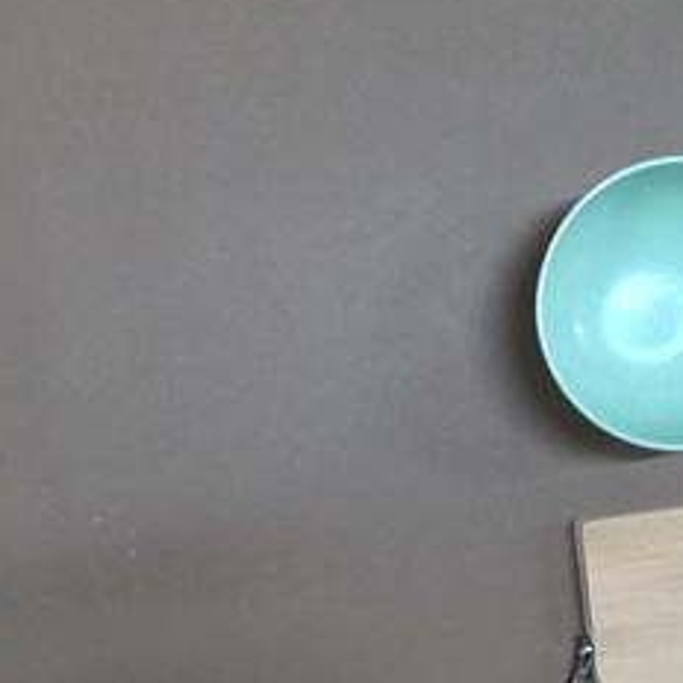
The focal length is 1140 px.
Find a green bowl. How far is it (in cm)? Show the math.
Pixel: (681, 298)
Edges: (681, 157), (681, 448)
Apparent size = 448 - 157 = 291 px
Real size ≈ 13.5 cm
Distance from the camera = focal length × real size / apparent size = 1140 × 13.5 / 291 = 52.9 cm
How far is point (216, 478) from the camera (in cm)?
58.2
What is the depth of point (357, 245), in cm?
57.2
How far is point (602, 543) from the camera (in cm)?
57.2
